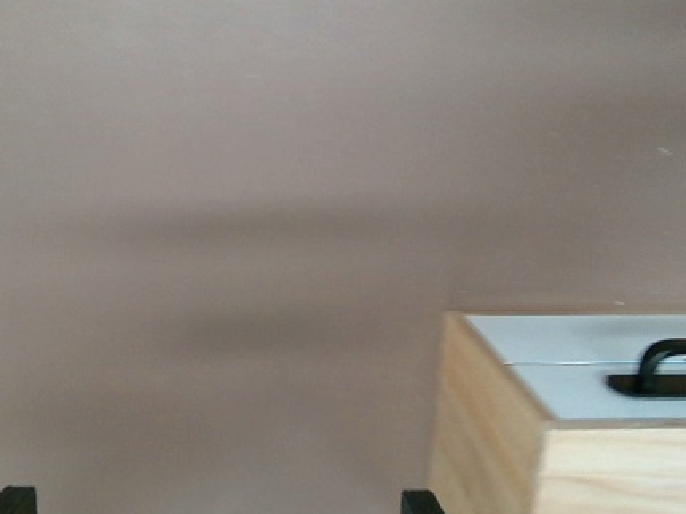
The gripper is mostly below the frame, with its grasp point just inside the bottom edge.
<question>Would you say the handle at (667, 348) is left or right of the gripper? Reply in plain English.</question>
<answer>The side of the gripper that the handle at (667, 348) is on is the right.</answer>
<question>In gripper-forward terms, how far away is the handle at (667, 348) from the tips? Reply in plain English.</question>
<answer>The forward offset of the handle at (667, 348) from the gripper's fingertips along the approach axis is 0.257 m.</answer>
